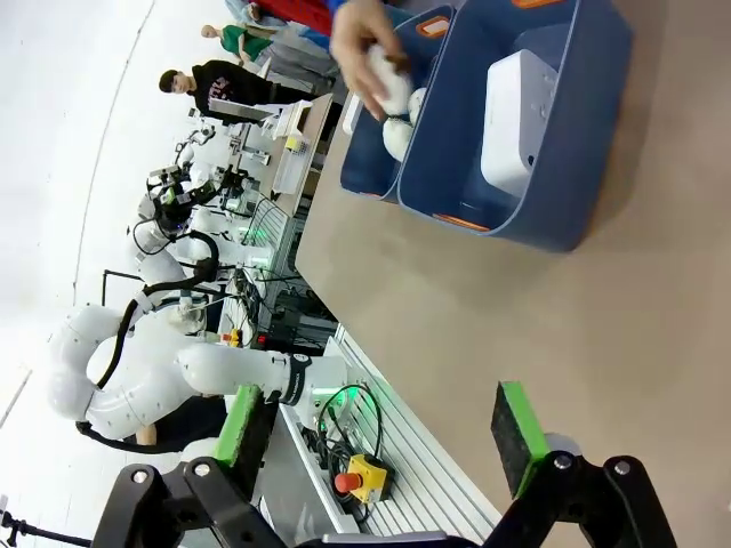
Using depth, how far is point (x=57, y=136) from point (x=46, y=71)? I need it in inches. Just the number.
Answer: 36.4
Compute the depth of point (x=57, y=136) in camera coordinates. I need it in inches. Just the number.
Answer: 150.2
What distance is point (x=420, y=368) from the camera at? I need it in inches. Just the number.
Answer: 19.7
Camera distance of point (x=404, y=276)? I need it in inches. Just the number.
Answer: 22.9
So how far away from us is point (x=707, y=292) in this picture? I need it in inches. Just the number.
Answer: 8.6
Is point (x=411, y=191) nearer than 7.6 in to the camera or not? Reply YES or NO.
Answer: NO
